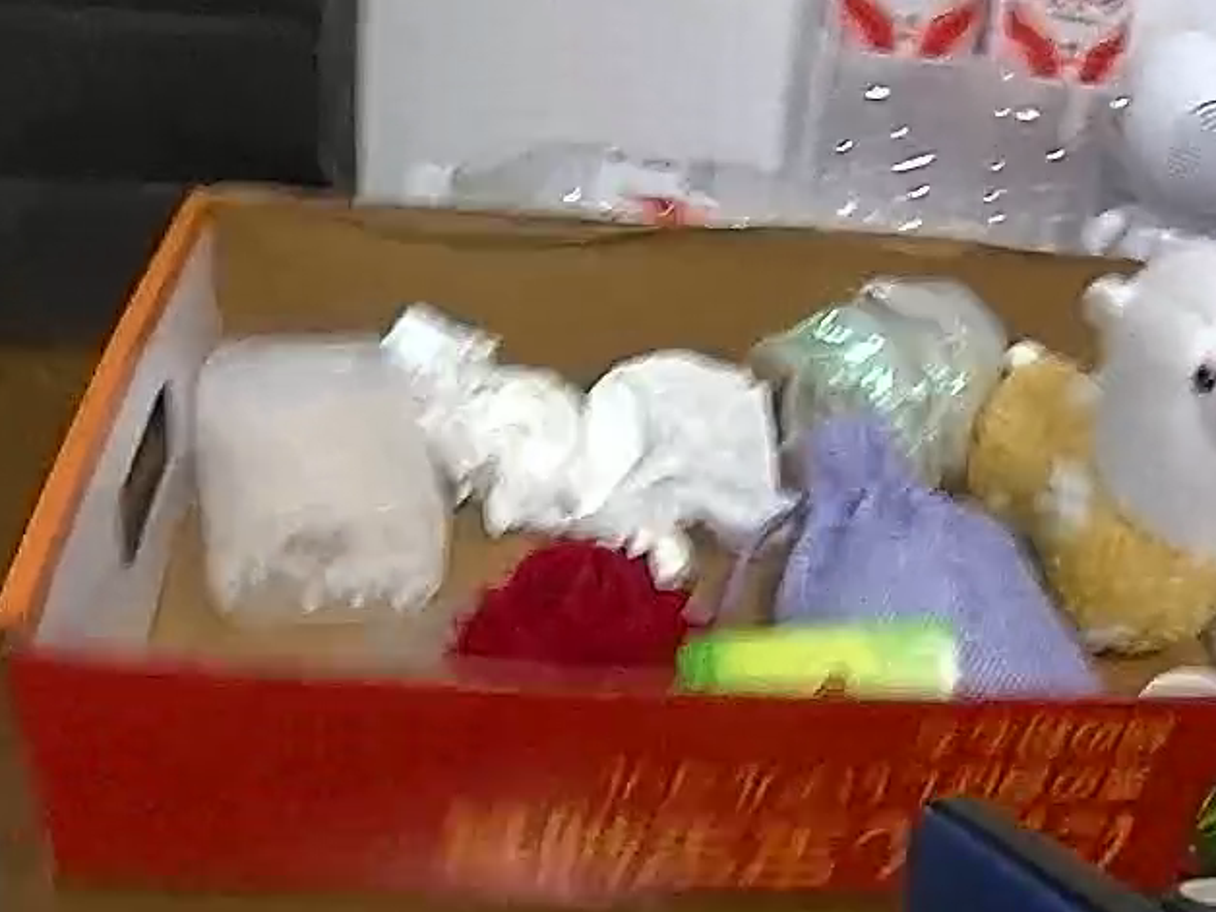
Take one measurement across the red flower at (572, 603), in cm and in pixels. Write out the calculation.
Actual size ≈ 4.9 cm
Edge pixels: (483, 596), (685, 613)
Size in pixels = √((685 − 483)² + (613 − 596)²) = 203 px
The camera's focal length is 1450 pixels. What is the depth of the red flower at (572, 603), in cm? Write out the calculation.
Distance = focal length × actual size / size in pixels = 1450 × 4.9 / 203 = 35.0 cm
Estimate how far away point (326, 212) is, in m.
0.447
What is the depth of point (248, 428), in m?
0.385
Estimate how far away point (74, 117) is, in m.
0.463
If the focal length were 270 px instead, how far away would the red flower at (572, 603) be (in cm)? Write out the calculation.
Distance = focal length × actual size / size in pixels = 270 × 4.9 / 203 = 6.5 cm
